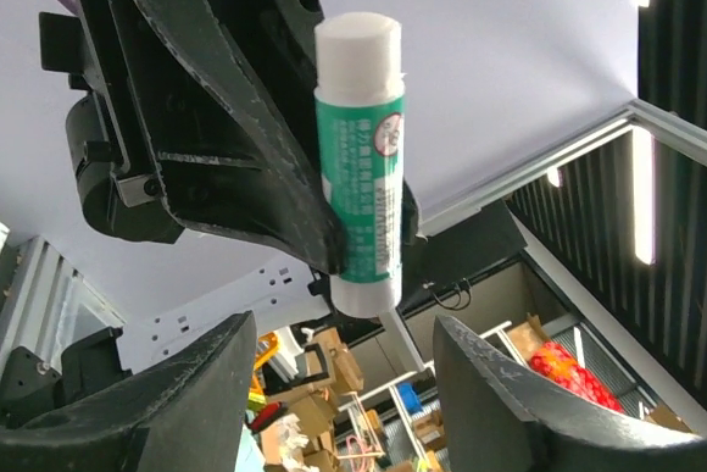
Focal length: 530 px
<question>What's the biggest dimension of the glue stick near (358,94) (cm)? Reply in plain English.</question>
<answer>My estimate is 7.6 centimetres.</answer>
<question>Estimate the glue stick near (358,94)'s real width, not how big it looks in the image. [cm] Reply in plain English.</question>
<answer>I'd say 1.9 centimetres.</answer>
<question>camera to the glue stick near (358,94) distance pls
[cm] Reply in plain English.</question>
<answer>I'd estimate 10.8 centimetres.</answer>
